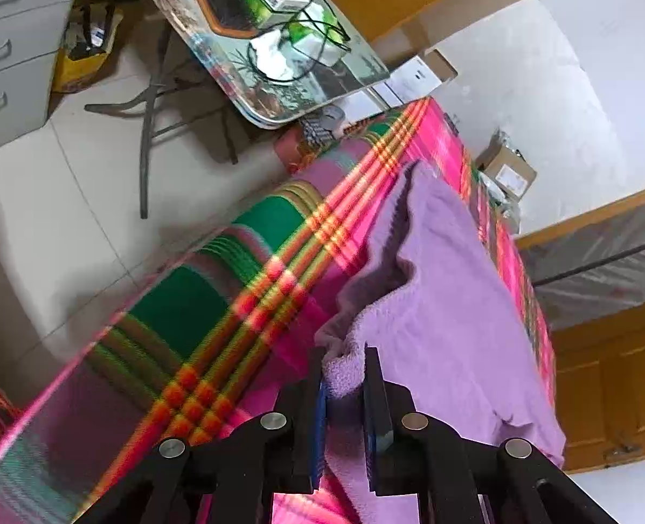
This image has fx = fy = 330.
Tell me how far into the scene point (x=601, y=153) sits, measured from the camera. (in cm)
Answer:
97.7
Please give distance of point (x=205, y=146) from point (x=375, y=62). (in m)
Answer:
0.600
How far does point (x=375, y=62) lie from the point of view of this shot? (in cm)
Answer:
75.0
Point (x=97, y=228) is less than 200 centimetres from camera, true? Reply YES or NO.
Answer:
YES
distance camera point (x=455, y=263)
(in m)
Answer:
0.319
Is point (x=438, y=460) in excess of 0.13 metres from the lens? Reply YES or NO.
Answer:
NO
